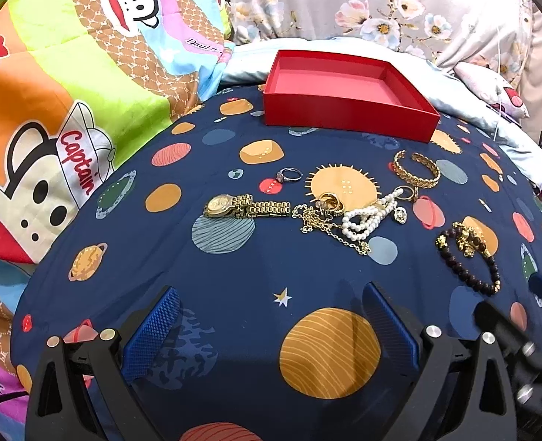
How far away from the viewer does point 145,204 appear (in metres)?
0.182

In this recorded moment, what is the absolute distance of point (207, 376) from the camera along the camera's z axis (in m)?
0.094

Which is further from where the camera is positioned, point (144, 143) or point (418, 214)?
point (144, 143)

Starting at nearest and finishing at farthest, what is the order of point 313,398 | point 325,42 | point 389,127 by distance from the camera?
point 313,398 < point 389,127 < point 325,42

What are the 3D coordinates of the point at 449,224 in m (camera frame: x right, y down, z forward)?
(0.159, 0.004, 0.158)

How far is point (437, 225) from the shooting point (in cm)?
15.7

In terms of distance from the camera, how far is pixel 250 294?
128mm

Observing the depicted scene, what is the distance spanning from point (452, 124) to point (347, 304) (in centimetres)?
47.2

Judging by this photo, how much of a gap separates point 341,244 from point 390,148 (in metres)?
0.163

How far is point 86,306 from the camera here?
0.113 metres

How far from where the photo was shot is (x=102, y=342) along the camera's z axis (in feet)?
0.185

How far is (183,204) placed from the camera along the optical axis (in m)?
0.180

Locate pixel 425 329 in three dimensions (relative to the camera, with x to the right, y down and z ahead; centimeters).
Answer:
(5.8, 4.1, 6.4)

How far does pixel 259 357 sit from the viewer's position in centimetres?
10.2

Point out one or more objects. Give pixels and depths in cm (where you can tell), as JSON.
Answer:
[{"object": "dark bead bracelet", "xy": [468, 259]}, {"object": "gold watch", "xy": [242, 206], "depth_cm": 16.8}, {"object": "silver ring", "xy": [289, 174]}, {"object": "cartoon-monkey quilt", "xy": [65, 89]}, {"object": "gold chain", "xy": [324, 222]}, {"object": "pearl strand", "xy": [366, 215]}]

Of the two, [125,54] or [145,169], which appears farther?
[125,54]

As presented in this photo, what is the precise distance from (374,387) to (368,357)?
0.018m

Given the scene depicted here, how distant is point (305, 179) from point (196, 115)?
0.794ft
